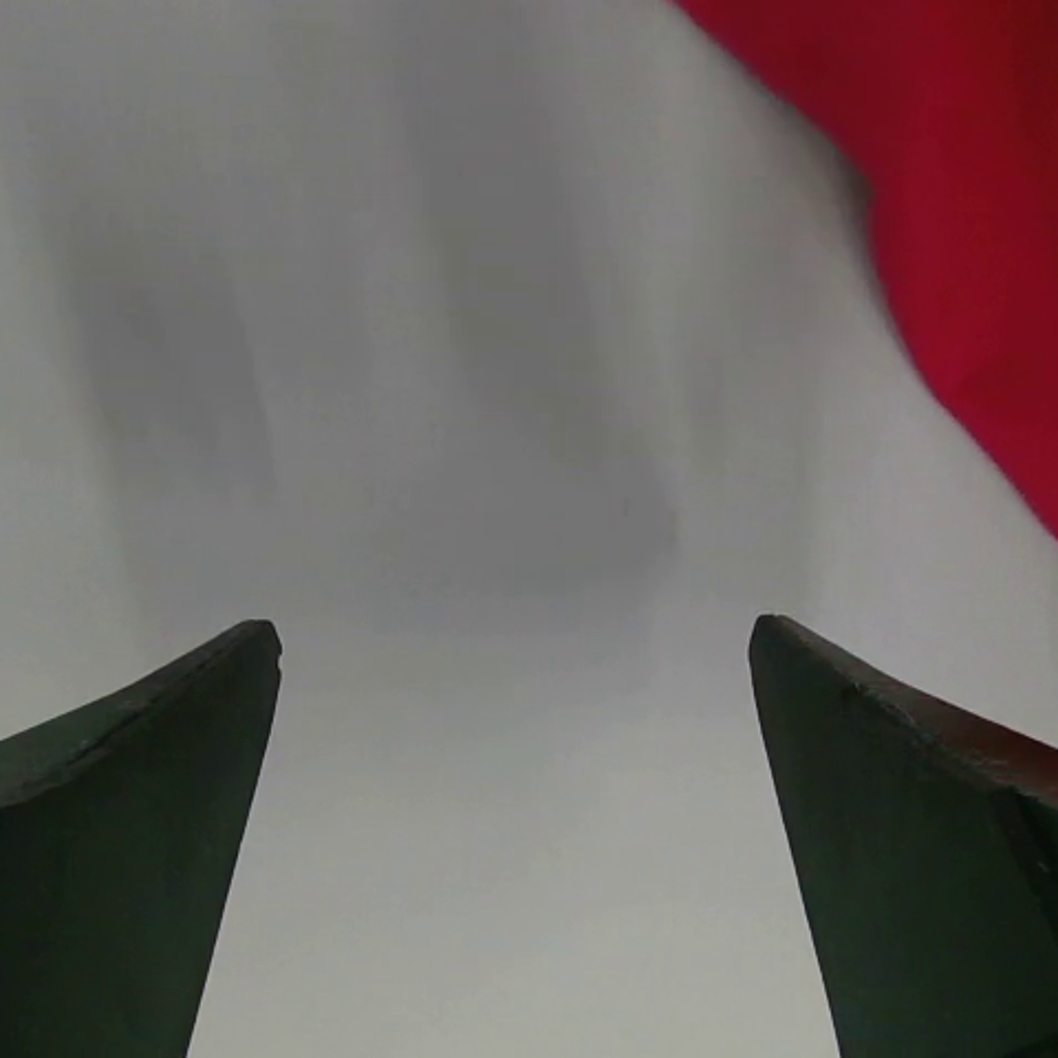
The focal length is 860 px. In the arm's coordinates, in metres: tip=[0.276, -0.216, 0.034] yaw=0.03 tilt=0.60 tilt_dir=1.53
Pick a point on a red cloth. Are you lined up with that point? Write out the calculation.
Red cloth: at (1030, 137)
Spot straight below the gripper: (507, 599)
Gap right in the image ≈ 0.085 m
Gap up in the image ≈ 0.081 m
Image right, in the arm's axes = (cos(yaw), sin(yaw)) = (cos(0.03), sin(0.03)) = (1.000, 0.030)
Image up, in the arm's axes = (-sin(yaw), cos(yaw)) = (-0.030, 1.000)
Move = gap right × image right + gap up × image up = 0.085 × (1.000, 0.030) + 0.081 × (-0.030, 1.000) = (0.083, 0.084) m
Target = tip + move = (0.276, -0.216) + (0.083, 0.084) = (0.359, -0.132) m
Distance to move = √(0.083² + 0.084²) = 0.118 m
Lined up (within 0.02 m)? 0.118 ≥ 0.02, so no
